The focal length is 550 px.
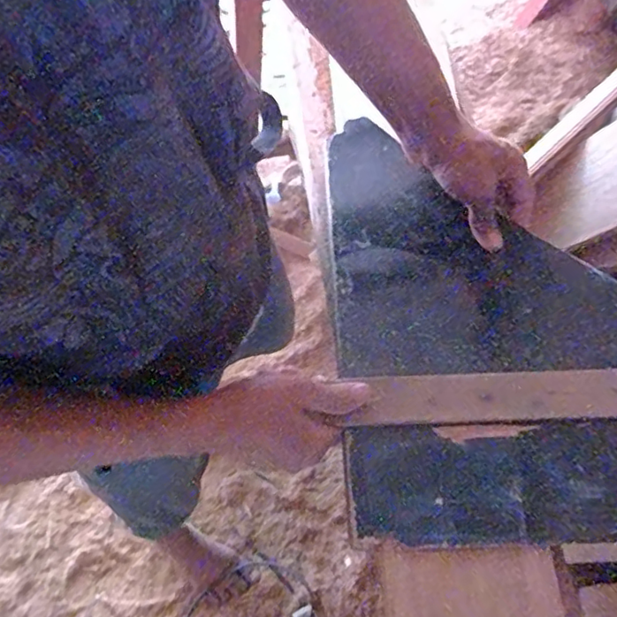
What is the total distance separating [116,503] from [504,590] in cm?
48.7

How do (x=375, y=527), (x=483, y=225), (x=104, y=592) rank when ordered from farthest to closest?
(x=104, y=592), (x=483, y=225), (x=375, y=527)

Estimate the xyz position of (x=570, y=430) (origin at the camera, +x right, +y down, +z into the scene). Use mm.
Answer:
(212, 99, 462)

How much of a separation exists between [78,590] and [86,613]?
0.046m

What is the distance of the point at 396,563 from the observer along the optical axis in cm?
42.5

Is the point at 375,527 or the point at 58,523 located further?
the point at 58,523

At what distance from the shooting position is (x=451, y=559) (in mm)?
427

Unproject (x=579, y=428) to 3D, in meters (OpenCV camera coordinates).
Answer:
(0.219, 0.098, 0.462)

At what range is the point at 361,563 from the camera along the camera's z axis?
109.7 cm

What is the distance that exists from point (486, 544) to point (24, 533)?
103.1cm

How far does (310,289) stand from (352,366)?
2.682 ft

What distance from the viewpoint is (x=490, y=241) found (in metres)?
0.537

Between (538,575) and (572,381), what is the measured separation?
0.157m

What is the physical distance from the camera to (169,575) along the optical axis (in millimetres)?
1086

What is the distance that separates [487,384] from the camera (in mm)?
475

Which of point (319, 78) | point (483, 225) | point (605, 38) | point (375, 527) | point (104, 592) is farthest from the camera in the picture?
point (605, 38)

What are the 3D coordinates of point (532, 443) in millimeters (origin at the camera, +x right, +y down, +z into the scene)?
(182, 110, 461)

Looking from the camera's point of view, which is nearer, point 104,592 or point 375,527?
point 375,527

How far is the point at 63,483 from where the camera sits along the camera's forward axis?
1146 millimetres

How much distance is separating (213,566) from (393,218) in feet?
2.802

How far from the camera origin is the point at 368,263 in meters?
0.540

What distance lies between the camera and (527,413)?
1.533 ft
